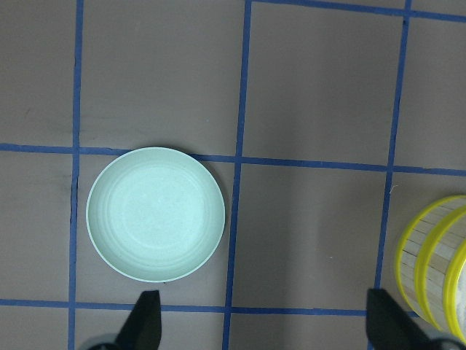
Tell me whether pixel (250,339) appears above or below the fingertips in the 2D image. In the 2D image, pixel (250,339) is below the fingertips.
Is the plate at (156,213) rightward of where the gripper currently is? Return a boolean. false
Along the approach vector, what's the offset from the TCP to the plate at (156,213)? 0.352m more.
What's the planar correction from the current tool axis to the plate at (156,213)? It's 0.133m to the left and 0.036m down.
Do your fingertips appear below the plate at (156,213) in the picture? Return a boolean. True.
